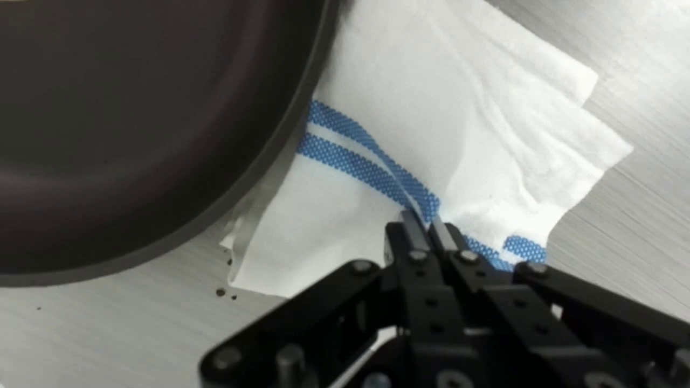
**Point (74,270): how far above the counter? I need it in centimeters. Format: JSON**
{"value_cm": 6.8}

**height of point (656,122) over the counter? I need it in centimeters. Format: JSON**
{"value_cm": 0.0}

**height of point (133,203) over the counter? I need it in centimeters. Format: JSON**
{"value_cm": 1.8}

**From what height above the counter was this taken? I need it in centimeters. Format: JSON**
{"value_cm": 21.8}

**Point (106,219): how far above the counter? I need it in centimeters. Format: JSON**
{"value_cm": 3.0}

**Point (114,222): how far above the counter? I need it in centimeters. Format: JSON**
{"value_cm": 3.2}

